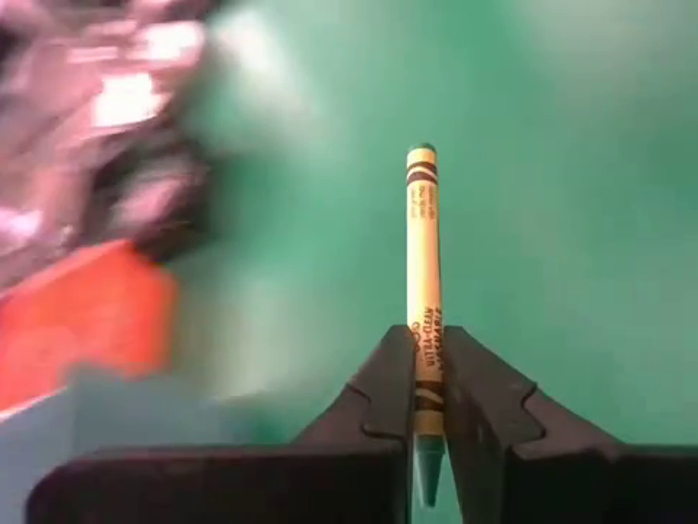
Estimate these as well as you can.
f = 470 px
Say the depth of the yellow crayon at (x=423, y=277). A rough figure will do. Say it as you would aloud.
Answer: ten centimetres
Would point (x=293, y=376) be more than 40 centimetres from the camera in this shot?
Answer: no
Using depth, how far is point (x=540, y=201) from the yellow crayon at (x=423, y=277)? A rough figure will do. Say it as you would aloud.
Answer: thirteen centimetres
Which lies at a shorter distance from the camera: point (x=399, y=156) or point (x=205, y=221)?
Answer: point (x=399, y=156)
